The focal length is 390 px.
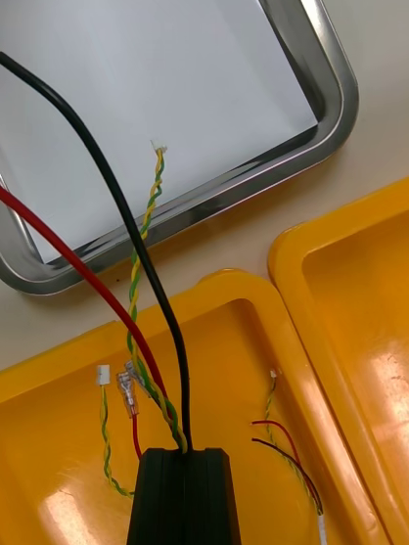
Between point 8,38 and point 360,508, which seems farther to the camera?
point 8,38

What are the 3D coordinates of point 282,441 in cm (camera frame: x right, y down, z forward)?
(5.9, 12.8, 29.4)

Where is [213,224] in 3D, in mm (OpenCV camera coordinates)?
(6, -34, 274)

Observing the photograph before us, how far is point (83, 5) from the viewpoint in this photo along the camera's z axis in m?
0.252

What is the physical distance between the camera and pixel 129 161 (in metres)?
0.266

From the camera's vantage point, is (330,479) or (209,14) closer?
(330,479)

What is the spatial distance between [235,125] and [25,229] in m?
0.165

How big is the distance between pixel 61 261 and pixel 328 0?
25.0cm

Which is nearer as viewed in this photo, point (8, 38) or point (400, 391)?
point (8, 38)

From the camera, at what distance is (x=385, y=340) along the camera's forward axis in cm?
28.2

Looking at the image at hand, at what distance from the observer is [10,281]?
250 mm

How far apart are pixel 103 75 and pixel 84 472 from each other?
0.971 ft

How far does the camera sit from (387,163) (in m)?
0.268

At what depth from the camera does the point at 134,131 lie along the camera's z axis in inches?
10.36

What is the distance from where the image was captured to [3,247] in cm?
25.2

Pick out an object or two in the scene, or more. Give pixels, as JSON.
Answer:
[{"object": "black cable", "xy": [106, 175]}, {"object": "red cable", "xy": [47, 235]}, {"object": "twisted yellow-and-green cable", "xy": [148, 215]}]

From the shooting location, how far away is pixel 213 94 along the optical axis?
25.9 centimetres

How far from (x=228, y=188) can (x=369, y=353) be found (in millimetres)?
157
